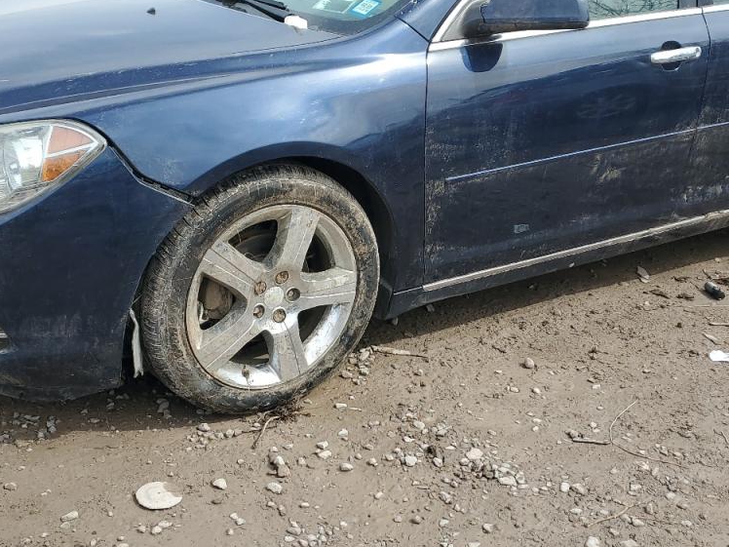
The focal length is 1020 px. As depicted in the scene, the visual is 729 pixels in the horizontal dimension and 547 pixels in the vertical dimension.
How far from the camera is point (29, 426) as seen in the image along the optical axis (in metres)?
3.19

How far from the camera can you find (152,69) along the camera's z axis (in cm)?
298

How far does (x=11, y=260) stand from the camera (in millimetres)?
2726

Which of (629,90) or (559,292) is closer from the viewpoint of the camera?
(629,90)

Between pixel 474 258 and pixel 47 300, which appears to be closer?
pixel 47 300

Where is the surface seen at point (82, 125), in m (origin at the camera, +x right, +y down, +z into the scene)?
(-0.77, -0.40, 2.77)

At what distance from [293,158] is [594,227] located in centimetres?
137

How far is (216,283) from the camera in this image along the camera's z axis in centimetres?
318

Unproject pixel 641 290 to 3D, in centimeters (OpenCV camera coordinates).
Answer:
(123, 7, 453)

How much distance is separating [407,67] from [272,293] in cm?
84

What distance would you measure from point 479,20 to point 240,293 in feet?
3.89

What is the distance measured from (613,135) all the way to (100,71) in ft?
6.14

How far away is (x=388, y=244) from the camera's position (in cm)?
341

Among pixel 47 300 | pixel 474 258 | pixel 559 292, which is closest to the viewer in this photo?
pixel 47 300

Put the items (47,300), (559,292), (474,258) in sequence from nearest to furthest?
(47,300), (474,258), (559,292)

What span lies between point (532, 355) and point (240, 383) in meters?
1.21

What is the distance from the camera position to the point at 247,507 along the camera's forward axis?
287 cm

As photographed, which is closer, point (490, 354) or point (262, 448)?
point (262, 448)

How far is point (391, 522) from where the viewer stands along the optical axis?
9.37 ft

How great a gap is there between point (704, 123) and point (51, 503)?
111 inches

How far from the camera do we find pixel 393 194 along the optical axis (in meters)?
3.30

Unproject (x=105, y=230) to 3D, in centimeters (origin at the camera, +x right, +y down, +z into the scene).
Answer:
(-71, -12, 280)

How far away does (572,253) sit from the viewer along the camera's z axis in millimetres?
3928
